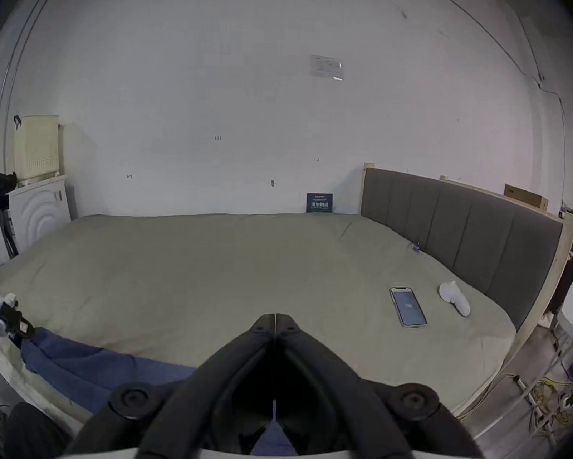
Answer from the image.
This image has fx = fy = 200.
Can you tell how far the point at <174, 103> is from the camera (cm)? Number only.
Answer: 96.5
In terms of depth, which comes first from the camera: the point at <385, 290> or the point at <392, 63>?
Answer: point at <385, 290>
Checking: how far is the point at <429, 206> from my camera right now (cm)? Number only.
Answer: 66.8
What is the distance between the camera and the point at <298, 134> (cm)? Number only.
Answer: 115.0
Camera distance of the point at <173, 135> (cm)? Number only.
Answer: 103.6
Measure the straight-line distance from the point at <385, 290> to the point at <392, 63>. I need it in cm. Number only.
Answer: 154.6
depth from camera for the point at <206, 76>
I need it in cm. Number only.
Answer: 94.1
